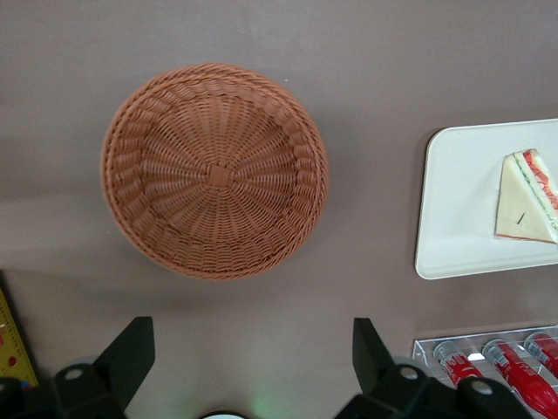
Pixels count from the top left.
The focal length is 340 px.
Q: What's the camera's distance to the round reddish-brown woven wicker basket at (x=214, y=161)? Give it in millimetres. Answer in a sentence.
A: From where the picture was taken, the round reddish-brown woven wicker basket at (x=214, y=161) is about 471 mm away.
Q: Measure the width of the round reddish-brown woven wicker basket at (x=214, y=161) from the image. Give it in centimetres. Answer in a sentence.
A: The true width of the round reddish-brown woven wicker basket at (x=214, y=161) is 28.6 cm.
